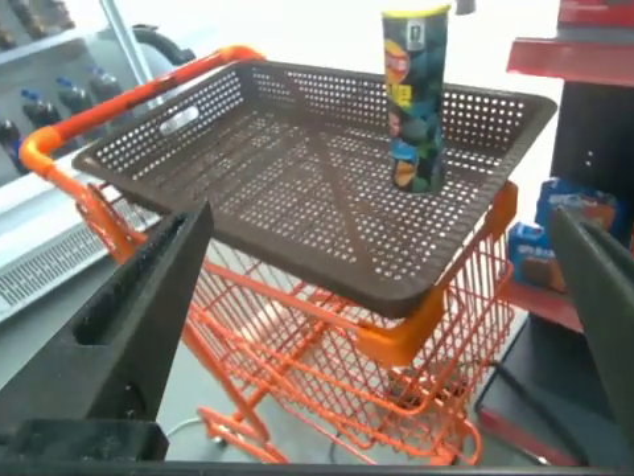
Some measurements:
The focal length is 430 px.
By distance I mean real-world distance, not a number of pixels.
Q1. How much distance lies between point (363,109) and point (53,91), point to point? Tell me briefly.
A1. Best guess: 1.281 m.

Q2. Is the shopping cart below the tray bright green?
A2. No, the shopping cart is orange.

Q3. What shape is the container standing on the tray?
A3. It is a tall cylinder.

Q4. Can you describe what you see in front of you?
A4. A dark perforated tray with a tall, colorful canister on it rests on top of an orange wire shopping cart, with bottles on a shelf at the left and blue packages on a red and black shelf at the right.

